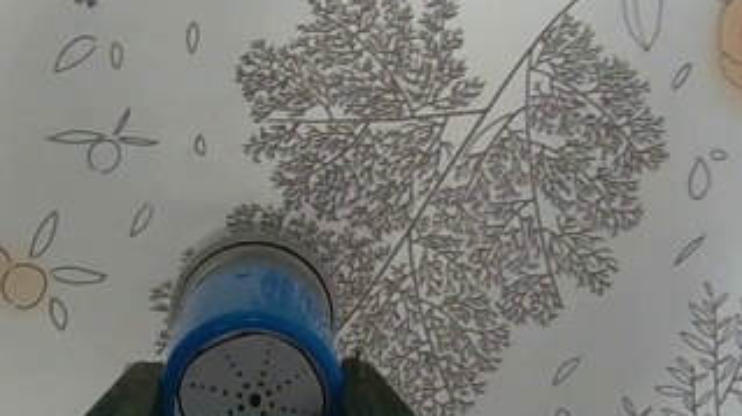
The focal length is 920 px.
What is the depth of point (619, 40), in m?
0.188
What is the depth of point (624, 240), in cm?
19.5
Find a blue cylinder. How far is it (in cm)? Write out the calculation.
Location: (252, 377)
Endpoints: (168, 359), (336, 359)
Apparent span = 336 - 168 = 168 px
Actual span ≈ 2.4 cm
Distance = focal length × actual span / apparent span = 920 × 2.4 / 168 = 13.1 cm
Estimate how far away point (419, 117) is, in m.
0.188
